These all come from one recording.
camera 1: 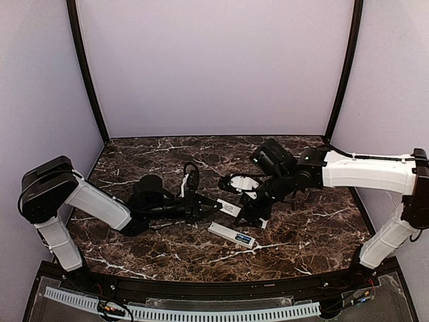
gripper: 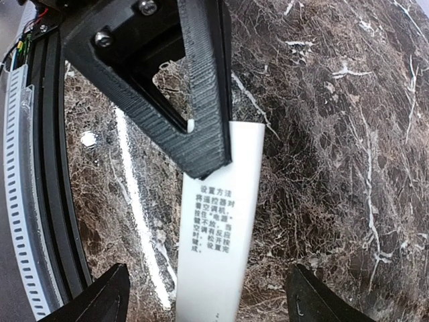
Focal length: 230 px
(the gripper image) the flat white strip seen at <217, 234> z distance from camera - 8.0 cm
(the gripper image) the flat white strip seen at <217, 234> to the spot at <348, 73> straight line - 28.2 cm
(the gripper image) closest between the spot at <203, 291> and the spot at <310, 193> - the spot at <203, 291>
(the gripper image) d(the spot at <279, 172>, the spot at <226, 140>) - 16.9 cm
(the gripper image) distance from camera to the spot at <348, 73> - 24.5 cm
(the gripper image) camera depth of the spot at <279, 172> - 22.9 cm
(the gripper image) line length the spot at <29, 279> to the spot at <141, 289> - 16.9 cm
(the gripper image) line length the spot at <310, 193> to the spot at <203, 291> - 18.0 cm
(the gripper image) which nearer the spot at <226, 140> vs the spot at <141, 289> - the spot at <226, 140>
